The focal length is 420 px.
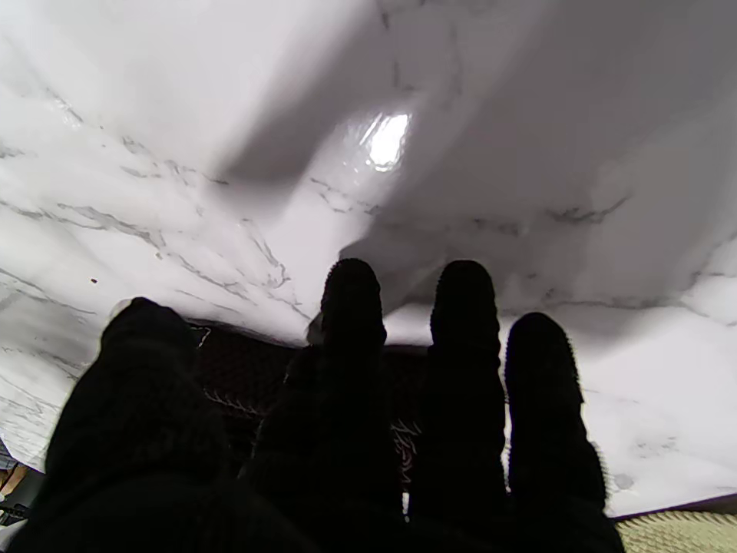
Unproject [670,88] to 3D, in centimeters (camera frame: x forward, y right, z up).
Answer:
(8.3, 5.8, 3.6)

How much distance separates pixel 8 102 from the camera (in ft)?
0.439

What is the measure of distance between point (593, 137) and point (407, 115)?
0.041m

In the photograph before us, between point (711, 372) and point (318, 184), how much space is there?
0.132 meters

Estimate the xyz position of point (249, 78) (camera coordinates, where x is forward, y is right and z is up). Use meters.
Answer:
(0.106, -0.030, 0.049)

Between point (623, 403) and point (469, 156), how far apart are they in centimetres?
10.9

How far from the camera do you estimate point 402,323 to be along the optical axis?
0.149m

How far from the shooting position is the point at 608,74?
84mm

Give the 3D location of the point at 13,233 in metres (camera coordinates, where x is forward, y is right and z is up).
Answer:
(0.189, -0.164, 0.020)

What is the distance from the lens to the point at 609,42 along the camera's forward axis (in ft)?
0.265

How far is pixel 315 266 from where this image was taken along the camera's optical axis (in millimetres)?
145

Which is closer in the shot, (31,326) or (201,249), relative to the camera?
(201,249)

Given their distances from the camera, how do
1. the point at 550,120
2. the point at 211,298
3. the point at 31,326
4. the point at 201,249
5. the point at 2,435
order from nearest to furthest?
the point at 550,120 < the point at 201,249 < the point at 211,298 < the point at 31,326 < the point at 2,435

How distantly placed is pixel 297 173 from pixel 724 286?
11.6 cm

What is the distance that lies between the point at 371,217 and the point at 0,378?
16.73 inches

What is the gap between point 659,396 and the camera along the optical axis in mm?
141

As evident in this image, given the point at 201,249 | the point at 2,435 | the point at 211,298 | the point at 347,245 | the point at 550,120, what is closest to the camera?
the point at 550,120

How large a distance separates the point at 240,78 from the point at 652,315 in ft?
0.422

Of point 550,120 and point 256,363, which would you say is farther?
point 256,363

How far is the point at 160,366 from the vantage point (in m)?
0.071

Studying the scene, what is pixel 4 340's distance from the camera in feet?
0.961

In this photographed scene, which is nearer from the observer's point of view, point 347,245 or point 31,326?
point 347,245

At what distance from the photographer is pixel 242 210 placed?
137mm
